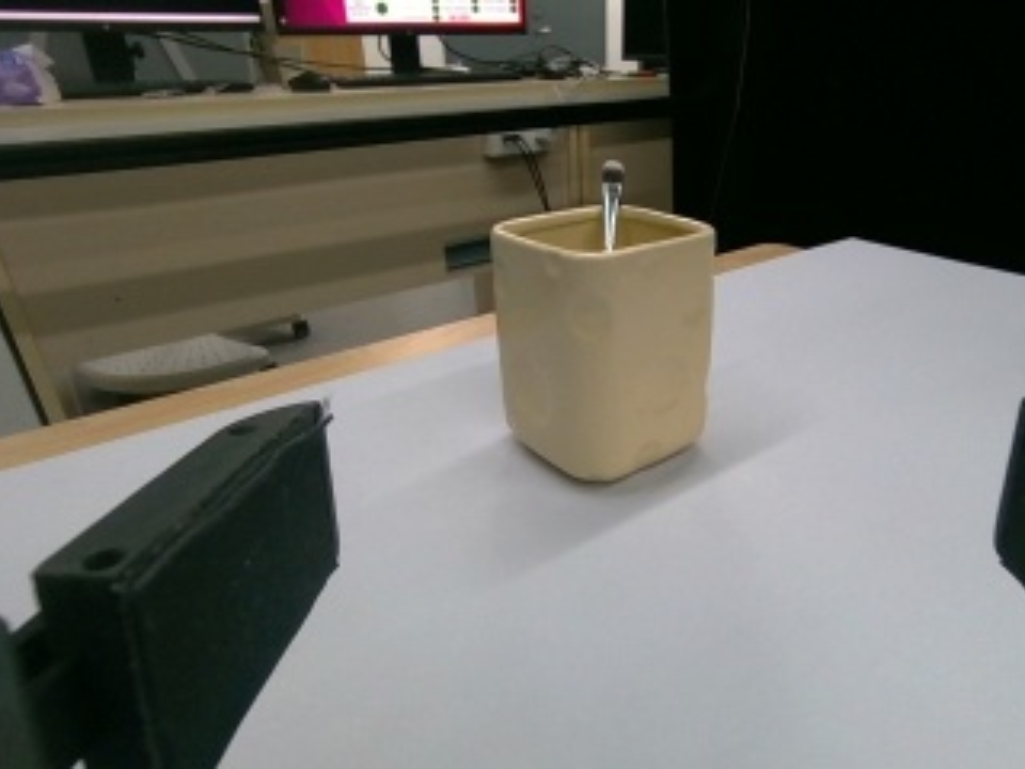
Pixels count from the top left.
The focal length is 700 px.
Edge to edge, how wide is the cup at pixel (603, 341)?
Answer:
9.5cm
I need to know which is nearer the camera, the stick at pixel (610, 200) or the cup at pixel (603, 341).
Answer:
The cup sits closer.
